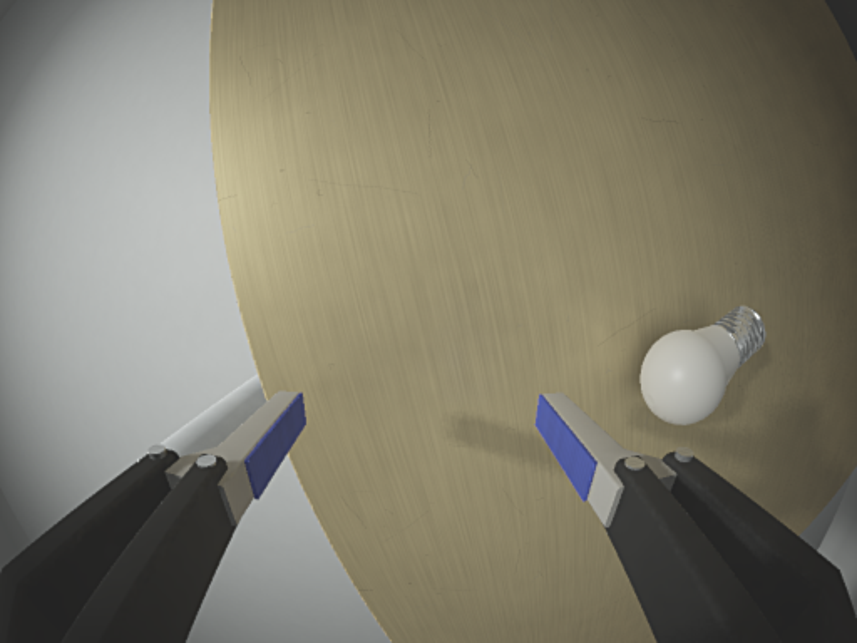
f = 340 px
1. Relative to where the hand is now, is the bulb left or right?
right
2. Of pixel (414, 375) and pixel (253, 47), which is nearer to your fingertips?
pixel (414, 375)
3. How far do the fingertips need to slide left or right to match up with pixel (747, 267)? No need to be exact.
right by 7 inches
